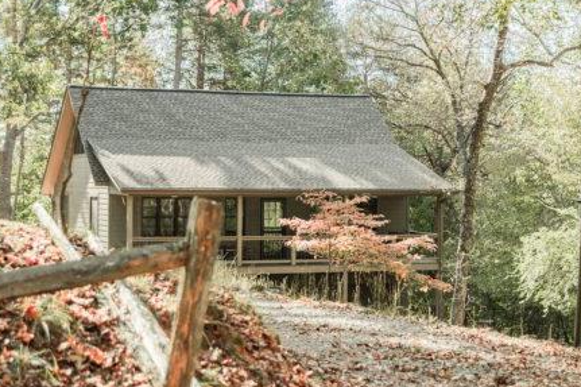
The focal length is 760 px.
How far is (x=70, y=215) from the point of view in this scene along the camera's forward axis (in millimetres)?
26666

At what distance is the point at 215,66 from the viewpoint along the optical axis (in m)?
40.9

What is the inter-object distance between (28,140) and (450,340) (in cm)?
3442

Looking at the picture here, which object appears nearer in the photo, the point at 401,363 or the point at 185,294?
the point at 185,294

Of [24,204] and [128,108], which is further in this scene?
[24,204]

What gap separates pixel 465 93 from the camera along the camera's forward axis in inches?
876

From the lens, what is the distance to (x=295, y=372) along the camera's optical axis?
23.7ft

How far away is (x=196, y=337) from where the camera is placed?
15.3 feet

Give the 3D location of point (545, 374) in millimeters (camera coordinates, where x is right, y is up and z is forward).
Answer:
(3182, -2259, 9669)

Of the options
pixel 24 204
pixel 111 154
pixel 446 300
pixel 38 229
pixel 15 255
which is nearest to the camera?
pixel 15 255

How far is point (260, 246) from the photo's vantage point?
23828 mm

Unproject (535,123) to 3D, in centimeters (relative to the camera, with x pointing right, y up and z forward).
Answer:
(980, 281, 3079)

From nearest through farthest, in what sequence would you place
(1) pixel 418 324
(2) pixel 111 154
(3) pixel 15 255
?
(3) pixel 15 255 → (1) pixel 418 324 → (2) pixel 111 154

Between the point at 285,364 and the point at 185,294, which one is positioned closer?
the point at 185,294

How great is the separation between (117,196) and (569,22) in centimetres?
1565

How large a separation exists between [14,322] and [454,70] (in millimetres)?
17887

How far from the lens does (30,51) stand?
17.6 metres

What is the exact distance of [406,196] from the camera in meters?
24.3

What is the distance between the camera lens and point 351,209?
60.5 feet

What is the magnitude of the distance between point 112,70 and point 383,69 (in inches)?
512

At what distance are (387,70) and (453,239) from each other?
9211 millimetres

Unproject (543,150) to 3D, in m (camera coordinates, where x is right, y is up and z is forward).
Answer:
(9.18, 1.57, 27.96)

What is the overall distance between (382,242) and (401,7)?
6494 mm
